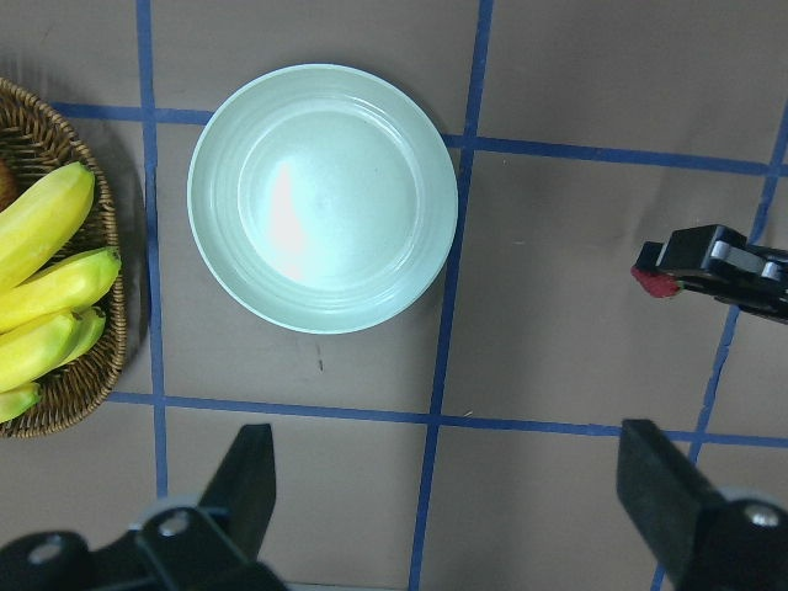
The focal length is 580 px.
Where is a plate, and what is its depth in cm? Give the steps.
Location: (321, 196)
Endpoints: (187, 198), (456, 198)
Size in the image = 456 - 187 = 269 px
Physical size ~ 19.6 cm
Distance from the camera = focal length * physical size / size in the image = 580 * 19.6 / 269 = 42.3 cm
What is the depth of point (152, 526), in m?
0.097
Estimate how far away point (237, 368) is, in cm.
49.0
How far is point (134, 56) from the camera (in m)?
0.414
